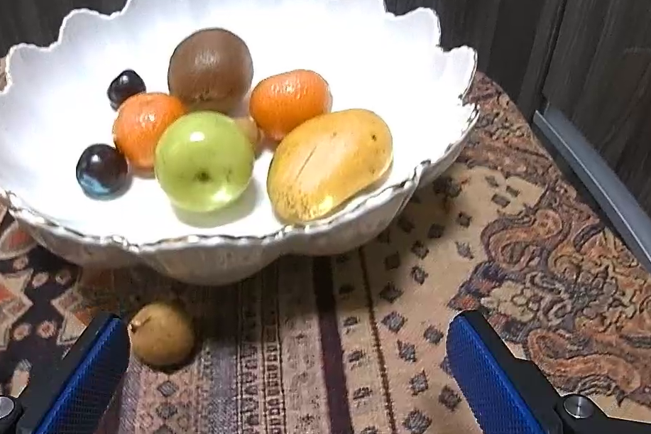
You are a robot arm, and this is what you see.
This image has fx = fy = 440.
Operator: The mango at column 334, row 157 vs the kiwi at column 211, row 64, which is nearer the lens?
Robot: The mango.
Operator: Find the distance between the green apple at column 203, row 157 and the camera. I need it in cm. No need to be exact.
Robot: 19 centimeters.
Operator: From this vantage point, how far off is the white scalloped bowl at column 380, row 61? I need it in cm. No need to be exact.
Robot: 28 centimeters.
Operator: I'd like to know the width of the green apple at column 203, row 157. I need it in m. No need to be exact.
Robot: 0.05 meters.
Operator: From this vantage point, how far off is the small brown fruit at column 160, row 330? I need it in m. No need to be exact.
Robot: 0.15 meters.
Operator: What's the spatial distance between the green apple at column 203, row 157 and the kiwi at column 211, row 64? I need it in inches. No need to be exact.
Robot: 3 inches.
